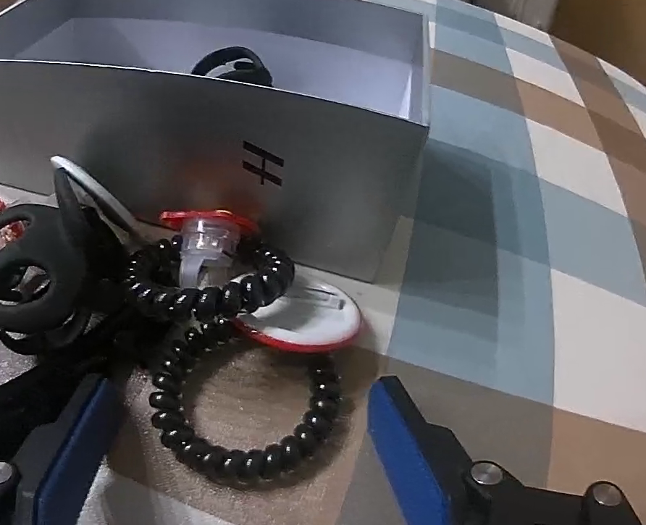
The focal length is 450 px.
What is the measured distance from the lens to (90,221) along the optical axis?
0.376 feet

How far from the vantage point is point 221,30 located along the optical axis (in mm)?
184

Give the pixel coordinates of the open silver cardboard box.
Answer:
(160, 126)

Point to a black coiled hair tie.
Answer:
(247, 416)

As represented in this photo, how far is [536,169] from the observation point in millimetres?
214

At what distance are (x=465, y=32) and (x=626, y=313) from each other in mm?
270

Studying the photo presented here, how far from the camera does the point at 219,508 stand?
0.325 feet

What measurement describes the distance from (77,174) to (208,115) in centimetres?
4.2

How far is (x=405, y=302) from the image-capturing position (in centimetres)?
14.9

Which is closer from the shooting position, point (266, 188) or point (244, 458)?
point (244, 458)

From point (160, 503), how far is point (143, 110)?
10.8 centimetres

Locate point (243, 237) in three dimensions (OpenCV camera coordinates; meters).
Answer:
(-0.024, -0.008, 0.135)

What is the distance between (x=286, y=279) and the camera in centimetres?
12.1

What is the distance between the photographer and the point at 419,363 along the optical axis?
13.5 centimetres

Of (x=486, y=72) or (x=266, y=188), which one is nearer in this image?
(x=266, y=188)

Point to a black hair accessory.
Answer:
[232,62]

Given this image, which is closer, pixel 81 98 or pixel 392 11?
pixel 81 98

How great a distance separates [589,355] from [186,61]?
222 mm

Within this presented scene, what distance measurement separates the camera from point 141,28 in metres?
0.187

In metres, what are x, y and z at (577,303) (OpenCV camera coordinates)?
(0.106, 0.016, 0.162)
